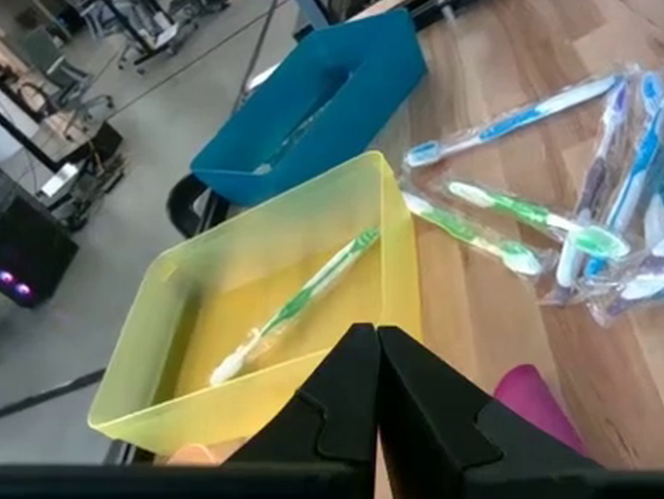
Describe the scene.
A black gripper reaches over a wooden tabletop with a yellow bin holding a green and white toothbrush and a blue bin behind it. More toothbrushes in clear wrapping lie in a pile to the right. A grey floor with chairs and equipment is visible in the background.

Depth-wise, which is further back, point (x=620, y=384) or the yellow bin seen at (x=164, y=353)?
The yellow bin seen at (x=164, y=353), it's more distant.

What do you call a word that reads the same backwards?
A palindrome

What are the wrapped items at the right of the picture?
Toothbrushes

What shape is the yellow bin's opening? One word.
Rectangular

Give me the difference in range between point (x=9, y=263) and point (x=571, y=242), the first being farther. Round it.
The gap is 300 centimetres.

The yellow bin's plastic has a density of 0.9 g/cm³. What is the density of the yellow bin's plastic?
0.9 g/cm³

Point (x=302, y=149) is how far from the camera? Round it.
Close to 56 centimetres.

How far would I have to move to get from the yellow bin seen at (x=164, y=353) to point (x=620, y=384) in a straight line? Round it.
The distance is about 38 centimetres.

